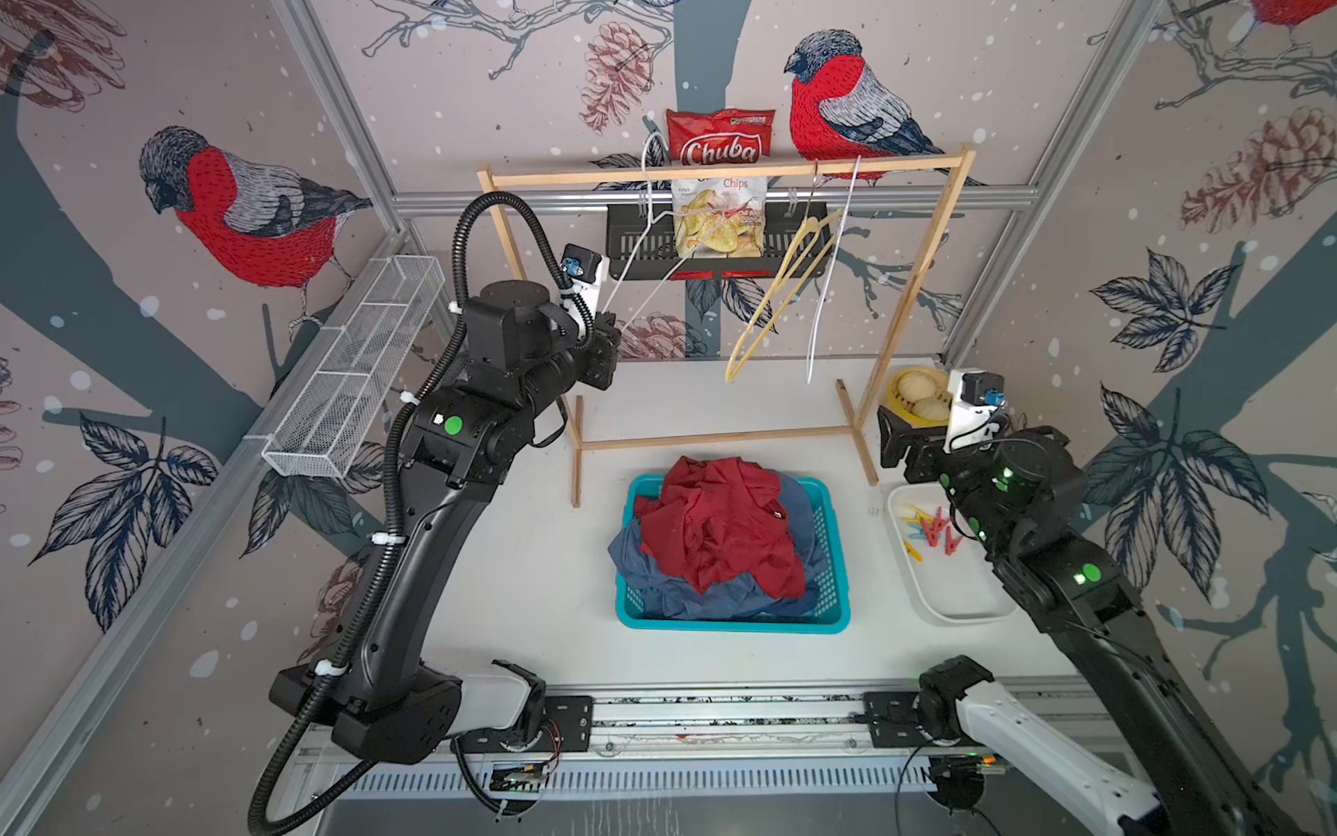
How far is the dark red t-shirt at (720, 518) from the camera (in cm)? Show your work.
Real size ~ 18.4 cm
Endpoints: (720, 458), (720, 577)
Size in the image = 577 - 458 = 119 px
Focal length ~ 510 px
Distance = focal length * real size / size in the image = 510 * 18.4 / 119 = 78.9 cm
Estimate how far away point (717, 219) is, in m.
0.87
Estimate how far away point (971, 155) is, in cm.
62.4
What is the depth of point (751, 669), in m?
0.82
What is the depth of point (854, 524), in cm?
97.8
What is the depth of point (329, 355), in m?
0.75
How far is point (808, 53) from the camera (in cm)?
80.4
